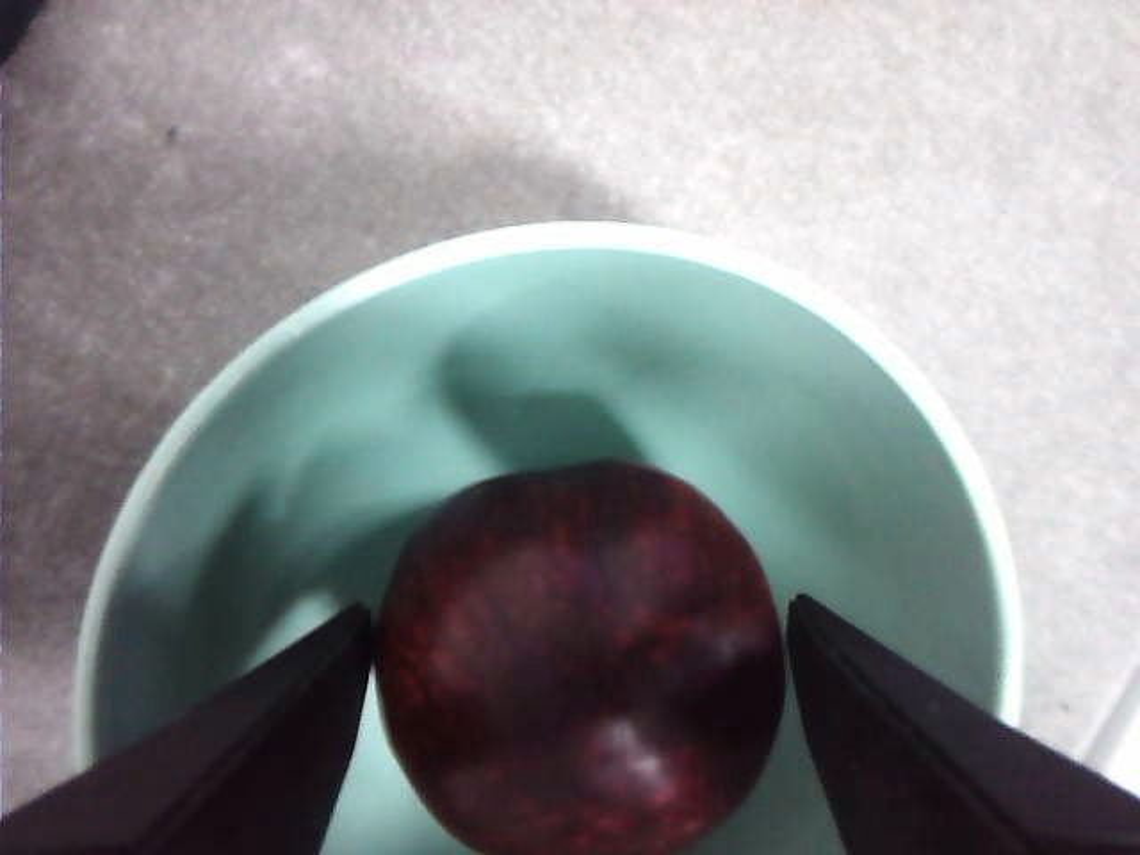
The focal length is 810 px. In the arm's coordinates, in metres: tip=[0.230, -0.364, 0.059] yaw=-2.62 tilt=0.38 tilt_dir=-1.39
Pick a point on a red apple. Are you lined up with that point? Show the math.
Red apple: at (579, 654)
Spot straight below the gripper: (590, 622)
Error right in the picture: about -0.005 m
Error up in the picture: about 0.003 m
Picture right, in the arm's axes = (cos(yaw), sin(yaw)) = (cos(-2.62), sin(-2.62)) = (-0.867, -0.498)
Picture up, in the arm's axes = (-sin(yaw), cos(yaw)) = (0.498, -0.867)
Move = error right * picture right + error up * picture up = -0.005 * (-0.867, -0.498) + 0.003 * (0.498, -0.867) = (0.006, 0.000) m
Goal = tip + move = (0.230, -0.364) + (0.006, 0.000) = (0.236, -0.364) m
Length of the move = sqrt(0.006^2 + 0.000^2) = 0.006 m
Lined up (within 0.02 m)? 0.006 < 0.02, so yes
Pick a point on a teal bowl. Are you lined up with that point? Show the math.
Teal bowl: at (485, 355)
Spot straight below the gripper: (590, 622)
Error right in the picture: about -0.016 m
Error up in the picture: about 0.041 m
Picture right, in the arm's axes = (cos(yaw), sin(yaw)) = (cos(-2.62), sin(-2.62)) = (-0.867, -0.498)
Picture up, in the arm's axes = (-sin(yaw), cos(yaw)) = (0.498, -0.867)
Move = error right * picture right + error up * picture up = -0.016 * (-0.867, -0.498) + 0.041 * (0.498, -0.867) = (0.034, -0.028) m
Goal = tip + move = (0.230, -0.364) + (0.034, -0.028) = (0.264, -0.392) m
Length of the move = sqrt(0.034^2 + (-0.028)^2) = 0.044 m
Lined up (within 0.02 m)? 0.044 >= 0.02, so no
